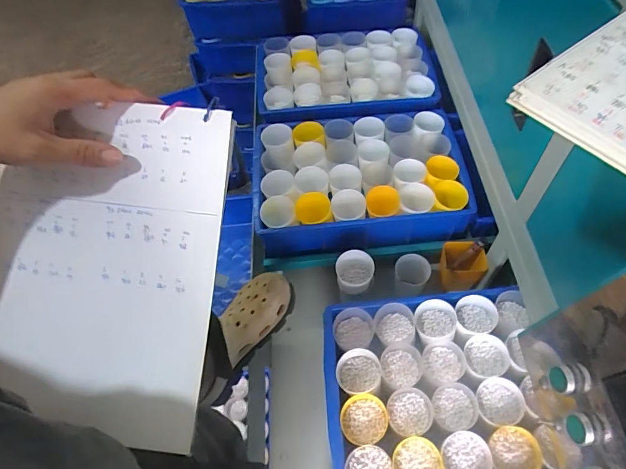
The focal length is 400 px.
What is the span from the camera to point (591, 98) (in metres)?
0.224

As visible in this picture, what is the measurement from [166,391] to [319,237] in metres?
0.416

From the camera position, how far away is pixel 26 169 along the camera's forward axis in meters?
0.381

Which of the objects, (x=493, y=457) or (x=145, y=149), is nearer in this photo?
(x=145, y=149)

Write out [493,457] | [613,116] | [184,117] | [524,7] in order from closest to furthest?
[613,116]
[184,117]
[493,457]
[524,7]

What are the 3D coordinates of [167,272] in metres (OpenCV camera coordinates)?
(-0.124, 0.033, 0.364)

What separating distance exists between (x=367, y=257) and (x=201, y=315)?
38.4 cm

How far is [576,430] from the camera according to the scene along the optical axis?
0.343 metres

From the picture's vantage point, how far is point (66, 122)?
37.2cm

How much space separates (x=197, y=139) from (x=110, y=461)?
24.3cm

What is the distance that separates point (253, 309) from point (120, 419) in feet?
0.972

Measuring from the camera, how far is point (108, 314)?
37.5 centimetres

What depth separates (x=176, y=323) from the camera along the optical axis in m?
0.366

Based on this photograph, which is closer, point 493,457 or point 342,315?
point 493,457

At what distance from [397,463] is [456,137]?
61.0cm

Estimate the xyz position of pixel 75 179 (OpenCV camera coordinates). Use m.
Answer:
(-0.207, -0.048, 0.379)

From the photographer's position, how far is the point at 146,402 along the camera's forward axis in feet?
1.182

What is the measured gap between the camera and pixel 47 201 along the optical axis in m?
0.380

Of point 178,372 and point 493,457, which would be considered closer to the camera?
point 178,372

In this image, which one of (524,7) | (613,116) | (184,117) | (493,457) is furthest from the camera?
(524,7)

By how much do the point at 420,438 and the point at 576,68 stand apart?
0.471 meters

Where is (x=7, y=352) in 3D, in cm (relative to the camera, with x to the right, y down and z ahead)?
(-26.1, 10.2, 37.8)

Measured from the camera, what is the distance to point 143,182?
1.211 ft
